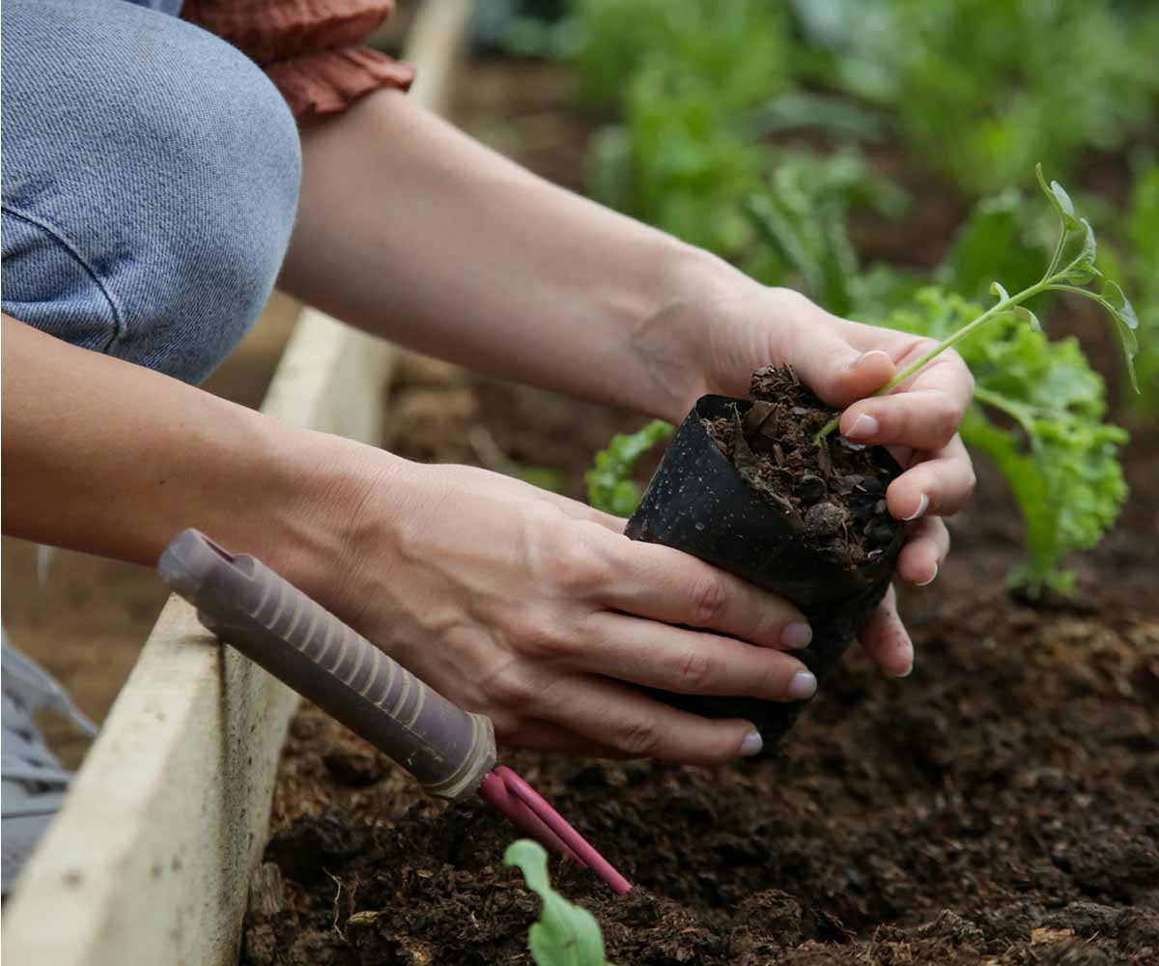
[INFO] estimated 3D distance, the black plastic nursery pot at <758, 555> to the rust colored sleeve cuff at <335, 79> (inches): 12
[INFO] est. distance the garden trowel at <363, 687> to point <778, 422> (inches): 7
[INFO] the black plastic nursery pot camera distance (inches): 29
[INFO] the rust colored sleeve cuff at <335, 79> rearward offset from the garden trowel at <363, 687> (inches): 8
